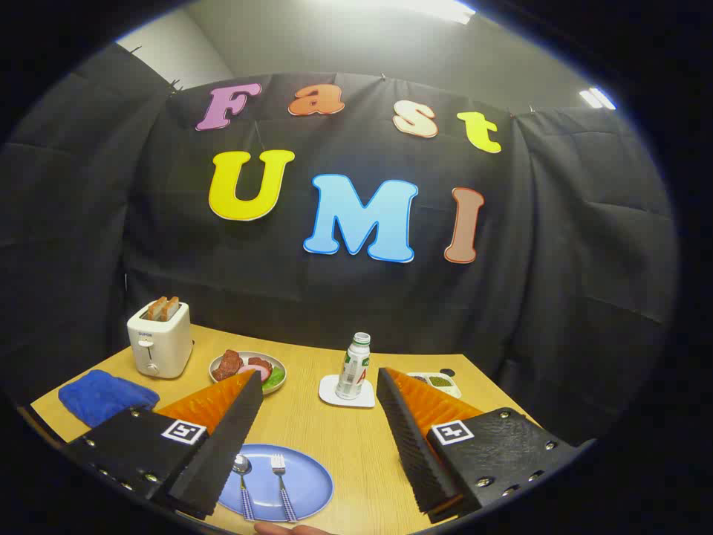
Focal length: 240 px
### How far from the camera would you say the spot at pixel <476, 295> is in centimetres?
82.4 centimeters

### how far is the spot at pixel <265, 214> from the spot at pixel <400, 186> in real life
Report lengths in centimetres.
46.7 centimeters

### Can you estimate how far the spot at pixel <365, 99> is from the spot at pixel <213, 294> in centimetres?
105.5 centimeters

